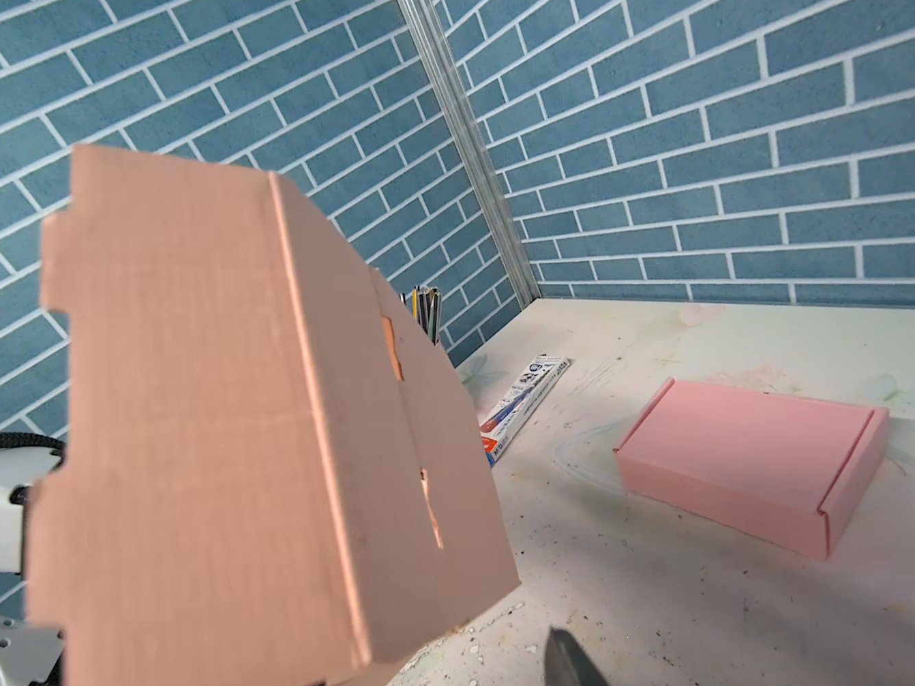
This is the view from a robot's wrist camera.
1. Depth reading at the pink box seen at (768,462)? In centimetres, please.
About 33.2 centimetres from the camera.
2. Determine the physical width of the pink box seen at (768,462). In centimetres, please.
About 11.0 centimetres.
